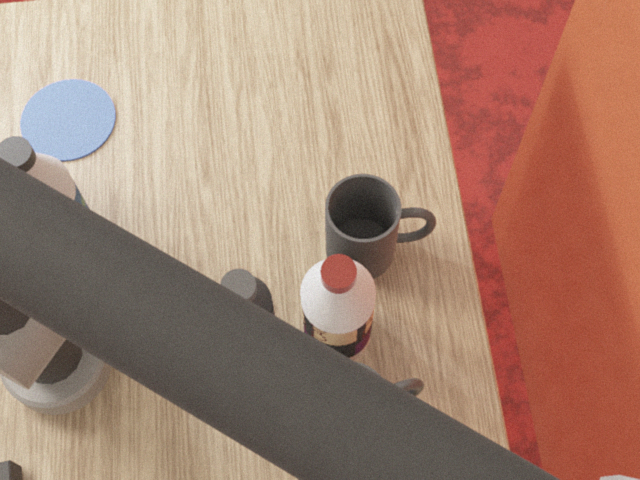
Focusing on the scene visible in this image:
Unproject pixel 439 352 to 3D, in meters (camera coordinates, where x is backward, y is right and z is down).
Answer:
(-0.844, 0.115, 0.109)

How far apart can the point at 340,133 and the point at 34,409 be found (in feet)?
1.372

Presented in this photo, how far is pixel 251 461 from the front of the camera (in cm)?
80.4

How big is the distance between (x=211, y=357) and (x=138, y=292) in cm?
4.4

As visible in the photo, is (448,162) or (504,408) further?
(504,408)

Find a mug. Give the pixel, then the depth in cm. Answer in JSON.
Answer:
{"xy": [369, 218], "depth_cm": 89.5}

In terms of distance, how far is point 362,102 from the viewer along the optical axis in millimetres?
962

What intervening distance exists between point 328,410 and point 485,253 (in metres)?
1.391

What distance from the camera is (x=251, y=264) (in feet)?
2.903

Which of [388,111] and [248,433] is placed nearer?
[248,433]

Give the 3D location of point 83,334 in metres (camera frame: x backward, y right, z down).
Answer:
(-0.393, -0.106, 0.042)

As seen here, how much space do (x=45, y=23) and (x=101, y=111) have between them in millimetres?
146

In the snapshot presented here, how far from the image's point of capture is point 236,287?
0.729 meters

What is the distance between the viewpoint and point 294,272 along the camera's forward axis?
0.881 metres

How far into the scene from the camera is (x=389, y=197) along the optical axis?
82.7cm

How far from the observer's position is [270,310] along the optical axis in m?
0.764

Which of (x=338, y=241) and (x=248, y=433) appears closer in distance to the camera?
(x=248, y=433)

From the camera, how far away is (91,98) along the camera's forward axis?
0.964 metres
